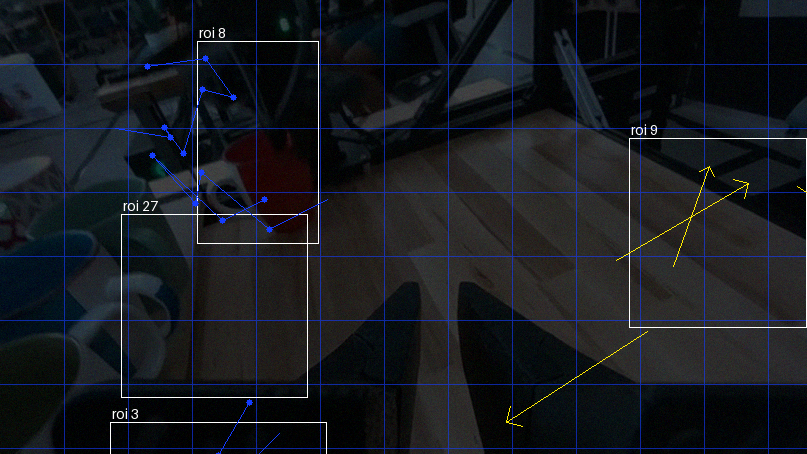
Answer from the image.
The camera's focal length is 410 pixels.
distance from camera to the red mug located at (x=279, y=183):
45.5 cm
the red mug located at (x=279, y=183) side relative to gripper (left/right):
Left
